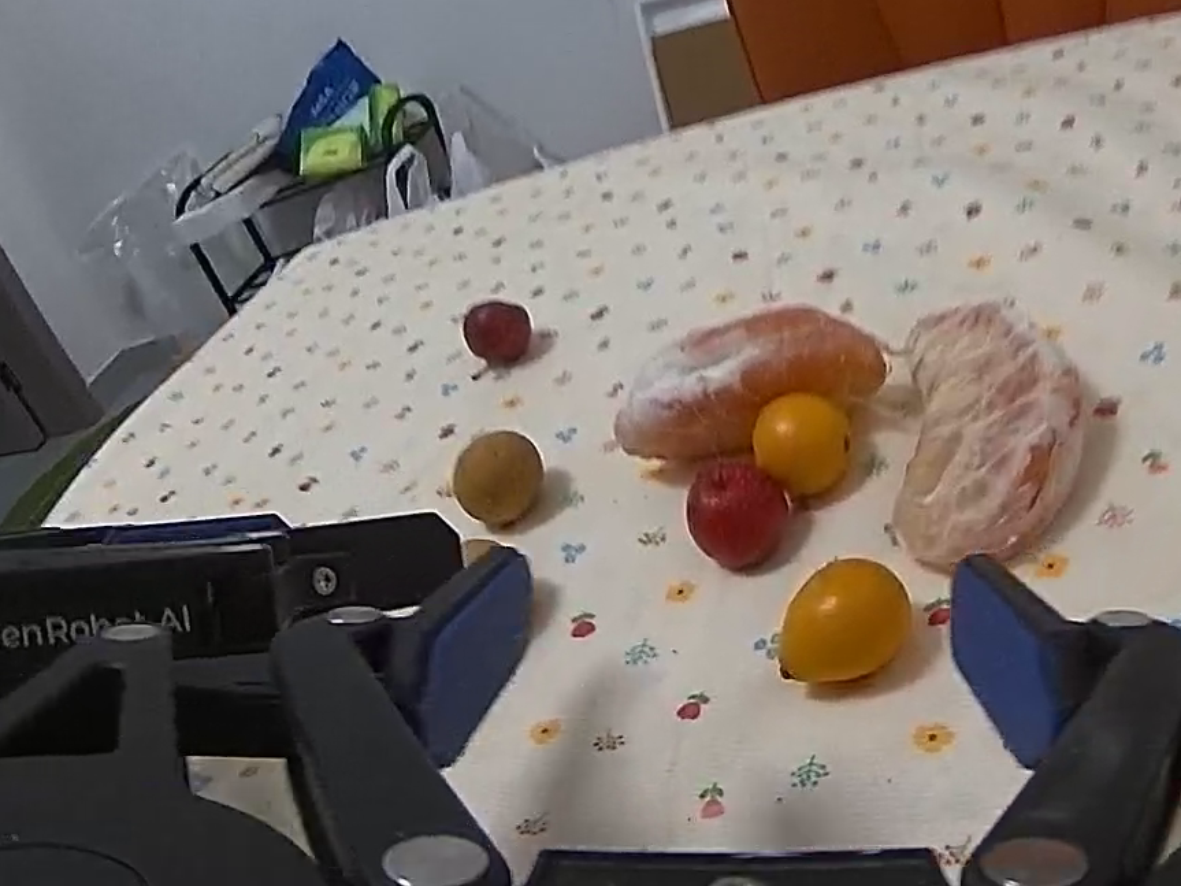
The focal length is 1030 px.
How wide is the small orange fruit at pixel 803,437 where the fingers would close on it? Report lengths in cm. Roughly 2.4 centimetres.
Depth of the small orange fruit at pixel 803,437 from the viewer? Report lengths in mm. Close to 249 millimetres.
